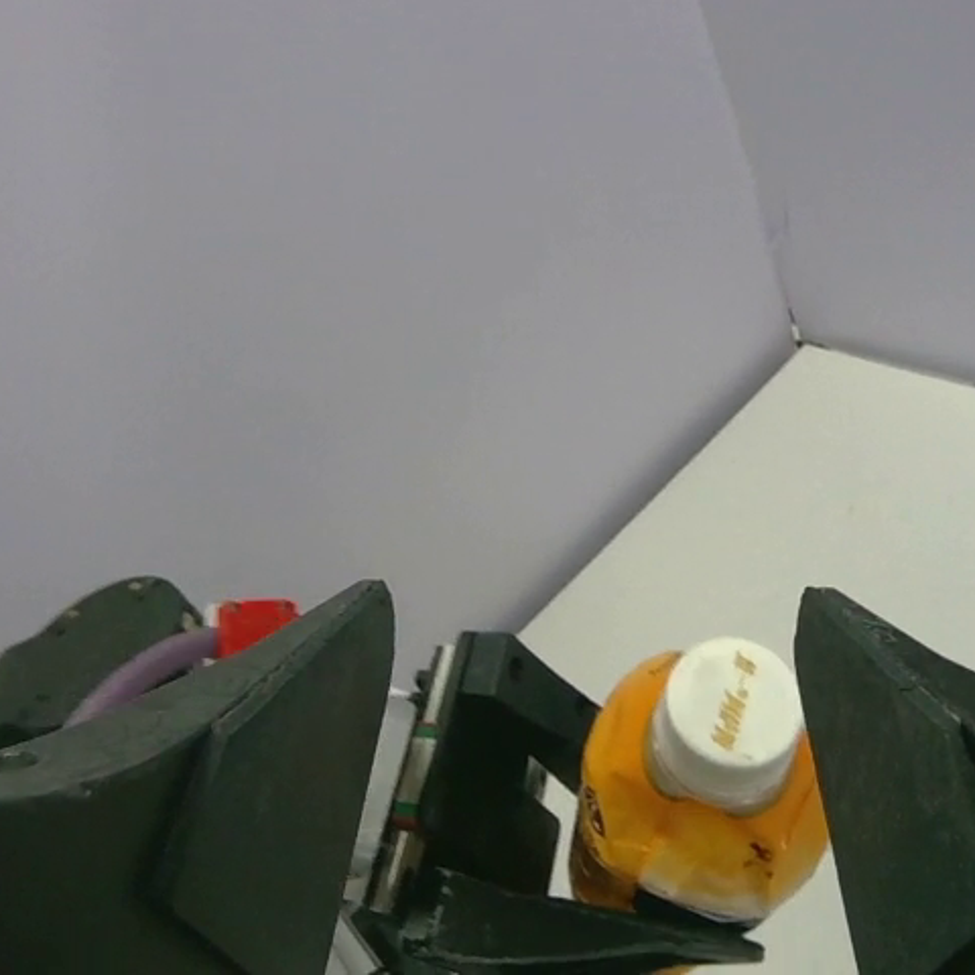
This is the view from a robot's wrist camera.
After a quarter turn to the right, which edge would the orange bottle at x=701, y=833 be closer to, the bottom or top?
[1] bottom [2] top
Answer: 1
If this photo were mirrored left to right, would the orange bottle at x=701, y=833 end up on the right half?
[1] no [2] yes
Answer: 1
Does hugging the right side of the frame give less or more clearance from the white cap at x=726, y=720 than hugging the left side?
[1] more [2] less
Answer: 2
